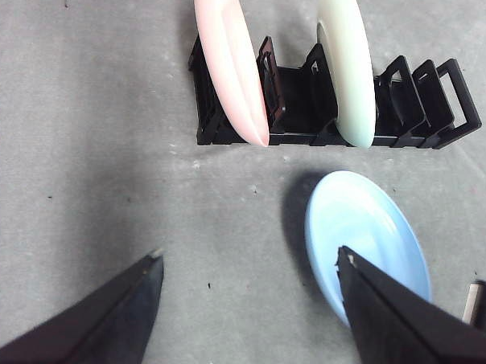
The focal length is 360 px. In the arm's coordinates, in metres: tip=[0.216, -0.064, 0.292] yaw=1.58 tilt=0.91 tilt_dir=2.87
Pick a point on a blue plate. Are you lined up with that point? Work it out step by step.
Blue plate: pixel (352, 213)
Where the gripper would land, going straight down: (158, 332)
Offset right in the picture ≈ 0.227 m
Offset up in the picture ≈ 0.146 m
Picture right, in the arm's axes = (cos(yaw), sin(yaw)) = (cos(1.58), sin(1.58)) = (-0.009, 1.000)
Picture up, in the arm's axes = (-sin(yaw), cos(yaw)) = (-1.000, -0.009)
Move = offset right × picture right + offset up × picture up = 0.227 × (-0.009, 1.000) + 0.146 × (-1.000, -0.009) = (-0.148, 0.226) m
New position = tip + move = (0.216, -0.064) + (-0.148, 0.226) = (0.068, 0.162) m
Length of the move = √((-0.148)² + 0.226²) = 0.270 m
Lined up (within 0.02 m)? 0.270 ≥ 0.02, so no
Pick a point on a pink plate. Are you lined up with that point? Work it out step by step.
Pink plate: pixel (226, 44)
Where the gripper would land, going straight down: (158, 332)
Offset right in the picture ≈ 0.013 m
Offset up in the picture ≈ 0.212 m
Picture right, in the arm's axes = (cos(yaw), sin(yaw)) = (cos(1.58), sin(1.58)) = (-0.009, 1.000)
Picture up, in the arm's axes = (-sin(yaw), cos(yaw)) = (-1.000, -0.009)
Move = offset right × picture right + offset up × picture up = 0.013 × (-0.009, 1.000) + 0.212 × (-1.000, -0.009) = (-0.212, 0.011) m
New position = tip + move = (0.216, -0.064) + (-0.212, 0.011) = (0.004, -0.053) m
Length of the move = √((-0.212)² + 0.011²) = 0.212 m
Lined up (within 0.02 m)? 0.212 ≥ 0.02, so no
